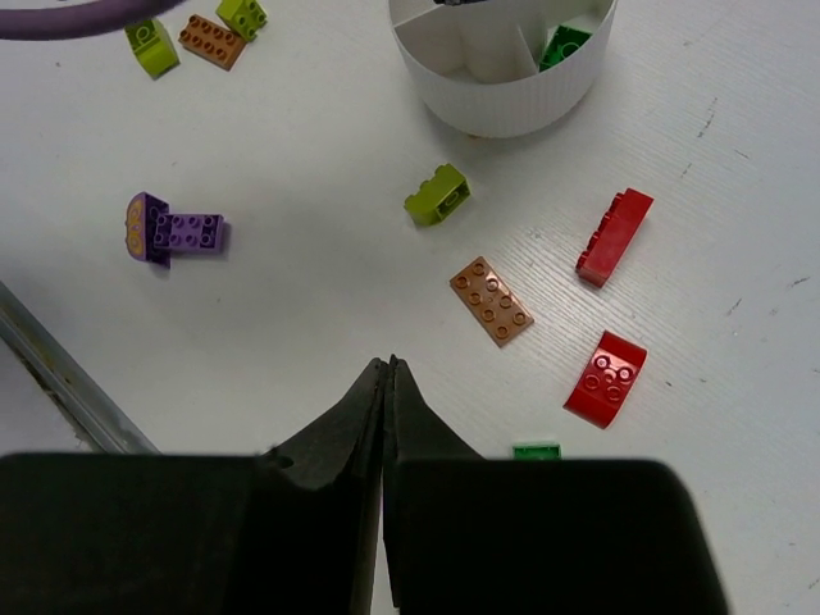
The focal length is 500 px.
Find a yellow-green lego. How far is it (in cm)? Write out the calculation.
Position in the image: (442, 192)
Endpoints: (414, 221), (460, 174)
Apparent size = √((460 − 414)² + (221 − 174)²) = 66 px
Actual size ≈ 4.9 cm
Depth = focal length × actual size / apparent size = 500 × 4.9 / 66 = 37.1 cm
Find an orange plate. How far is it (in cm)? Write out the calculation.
Position in the image: (479, 287)
Endpoints: (465, 269), (517, 334)
Apparent size = √((517 − 465)² + (334 − 269)²) = 83 px
Actual size ≈ 6.3 cm
Depth = focal length × actual size / apparent size = 500 × 6.3 / 83 = 38.0 cm
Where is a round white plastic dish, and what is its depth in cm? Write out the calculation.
Position in the image: (470, 57)
Endpoints: (408, 68), (600, 68)
Apparent size = 600 − 408 = 192 px
Actual size ≈ 13.0 cm
Depth = focal length × actual size / apparent size = 500 × 13.0 / 192 = 33.9 cm
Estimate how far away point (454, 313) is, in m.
0.39
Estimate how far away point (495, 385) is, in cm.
37.4
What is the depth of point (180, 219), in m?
0.43
